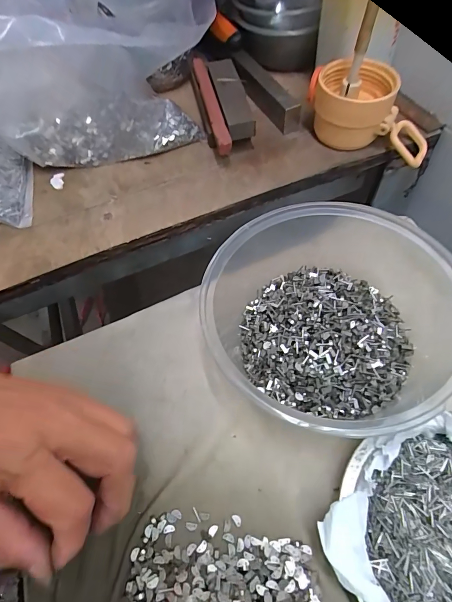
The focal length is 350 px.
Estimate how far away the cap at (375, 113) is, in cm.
30.0
